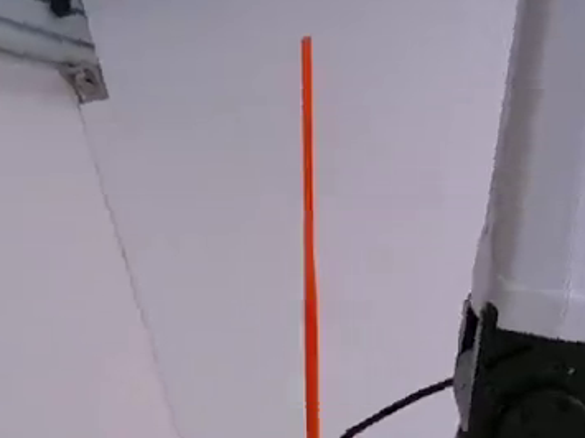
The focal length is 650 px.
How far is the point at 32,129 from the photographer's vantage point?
672 mm

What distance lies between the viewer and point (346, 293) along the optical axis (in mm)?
784

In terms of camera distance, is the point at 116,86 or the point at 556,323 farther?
the point at 116,86

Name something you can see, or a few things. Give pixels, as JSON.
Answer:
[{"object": "thin strap", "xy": [310, 264]}]

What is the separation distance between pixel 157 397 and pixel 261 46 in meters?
0.446

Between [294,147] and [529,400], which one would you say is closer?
[529,400]

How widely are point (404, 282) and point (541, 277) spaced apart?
1.796 ft

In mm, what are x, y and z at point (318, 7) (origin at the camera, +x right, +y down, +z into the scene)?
(30, -240, 746)

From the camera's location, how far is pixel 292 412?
2.673ft

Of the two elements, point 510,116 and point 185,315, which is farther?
point 185,315

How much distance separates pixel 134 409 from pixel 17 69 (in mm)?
389

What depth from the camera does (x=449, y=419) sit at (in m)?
0.794

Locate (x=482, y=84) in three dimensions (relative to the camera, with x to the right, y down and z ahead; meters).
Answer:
(0.215, -0.152, 0.735)

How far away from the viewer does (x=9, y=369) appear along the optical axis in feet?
1.769

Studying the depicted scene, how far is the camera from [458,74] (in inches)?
29.00

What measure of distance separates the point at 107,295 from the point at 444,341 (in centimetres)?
40.3

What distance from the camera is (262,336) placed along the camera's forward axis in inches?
31.65

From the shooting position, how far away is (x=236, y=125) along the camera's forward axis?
2.538 ft
